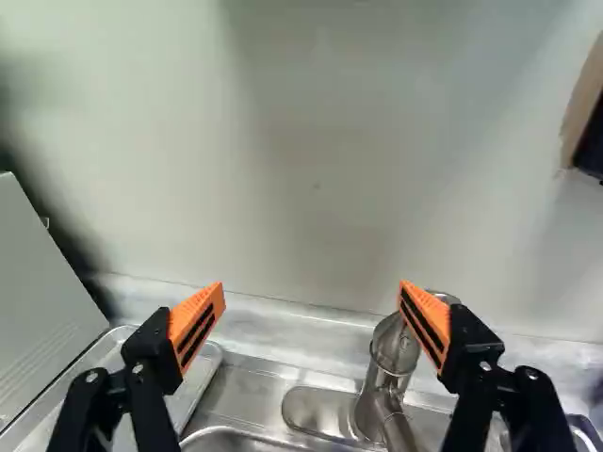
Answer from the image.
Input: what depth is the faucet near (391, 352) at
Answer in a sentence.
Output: The faucet near (391, 352) appears at a camera distance of 21.9cm.
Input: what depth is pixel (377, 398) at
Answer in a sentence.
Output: Pixel (377, 398) appears at a camera distance of 22.9cm.
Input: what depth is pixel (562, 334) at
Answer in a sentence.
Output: Pixel (562, 334) appears at a camera distance of 30.7cm.
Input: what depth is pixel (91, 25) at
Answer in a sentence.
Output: Pixel (91, 25) appears at a camera distance of 22.5cm.
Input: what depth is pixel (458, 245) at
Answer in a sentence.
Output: Pixel (458, 245) appears at a camera distance of 27.3cm.
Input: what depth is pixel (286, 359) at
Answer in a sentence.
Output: Pixel (286, 359) appears at a camera distance of 39.3cm.
